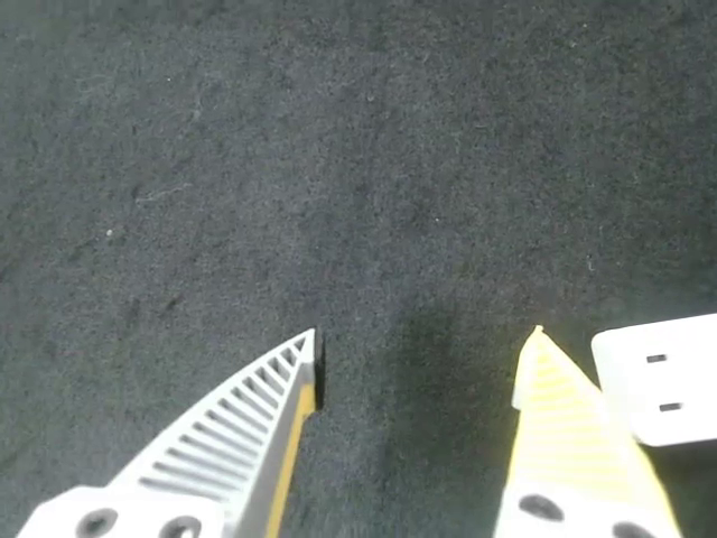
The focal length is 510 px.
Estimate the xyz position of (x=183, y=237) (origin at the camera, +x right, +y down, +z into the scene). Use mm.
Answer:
(-56, -9, 175)

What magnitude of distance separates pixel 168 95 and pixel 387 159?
0.086m

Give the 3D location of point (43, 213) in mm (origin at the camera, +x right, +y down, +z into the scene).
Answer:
(-111, -18, 187)

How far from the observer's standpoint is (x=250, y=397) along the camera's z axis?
0.102m

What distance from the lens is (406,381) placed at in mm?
152

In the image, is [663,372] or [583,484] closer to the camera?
[583,484]

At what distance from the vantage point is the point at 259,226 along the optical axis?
0.562 ft

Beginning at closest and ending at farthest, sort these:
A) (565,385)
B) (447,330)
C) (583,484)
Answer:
(583,484) < (565,385) < (447,330)

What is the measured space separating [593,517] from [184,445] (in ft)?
0.213

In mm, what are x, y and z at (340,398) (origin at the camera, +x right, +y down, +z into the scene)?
(-2, 41, 154)

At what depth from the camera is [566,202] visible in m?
0.157

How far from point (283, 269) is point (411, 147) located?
2.30 inches

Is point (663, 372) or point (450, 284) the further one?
point (450, 284)

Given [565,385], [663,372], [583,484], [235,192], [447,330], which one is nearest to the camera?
[583,484]

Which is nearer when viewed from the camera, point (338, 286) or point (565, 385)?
point (565, 385)

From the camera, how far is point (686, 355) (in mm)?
123

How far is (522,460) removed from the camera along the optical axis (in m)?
0.083

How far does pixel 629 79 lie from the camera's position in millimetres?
162

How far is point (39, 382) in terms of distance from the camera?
6.78 inches

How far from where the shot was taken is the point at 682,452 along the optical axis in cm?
13.7

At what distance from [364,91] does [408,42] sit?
23 mm

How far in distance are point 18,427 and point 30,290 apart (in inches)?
1.82

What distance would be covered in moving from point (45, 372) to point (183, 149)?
3.52 inches
